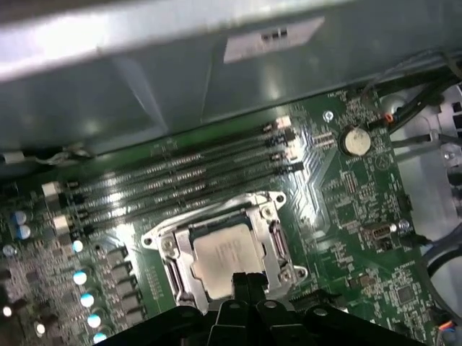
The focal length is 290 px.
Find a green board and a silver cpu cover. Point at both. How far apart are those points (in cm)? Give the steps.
Green board: pixel (343, 194), depth ≈ 20.9 cm
Silver cpu cover: pixel (206, 244), depth ≈ 18.7 cm
Gap across the image ≈ 10.4 cm
Depth gap = 20.9 - 18.7 = 2.2 cm
Distance = sqrt(gap across the image^2 + depth gap^2) = sqrt(10.4^2 + 2.2^2) = 10.6 cm
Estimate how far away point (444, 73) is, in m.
0.229
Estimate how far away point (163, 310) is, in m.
0.191
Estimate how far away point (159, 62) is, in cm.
8.1
